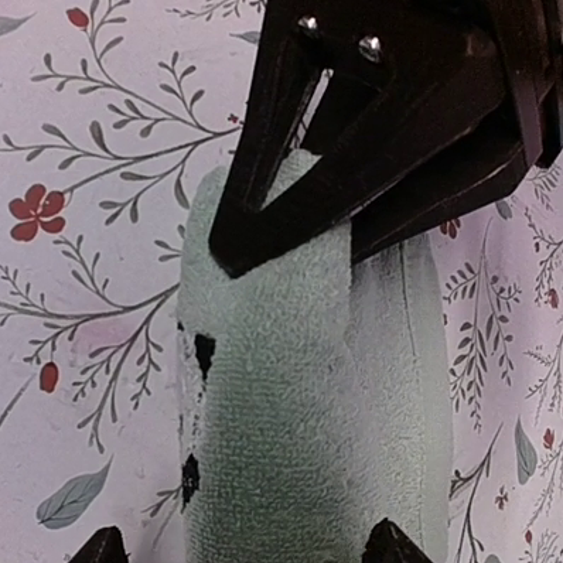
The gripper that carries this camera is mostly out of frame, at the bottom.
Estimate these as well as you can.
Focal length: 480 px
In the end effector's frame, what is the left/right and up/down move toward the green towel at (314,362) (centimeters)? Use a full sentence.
It's 1.5 centimetres to the right and 3.2 centimetres up in the gripper's frame.

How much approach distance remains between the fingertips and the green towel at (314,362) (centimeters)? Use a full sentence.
The along-axis distance from the fingertips to the green towel works out to 2.5 centimetres.

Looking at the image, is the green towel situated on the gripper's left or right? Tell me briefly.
The green towel lies to the gripper's right.

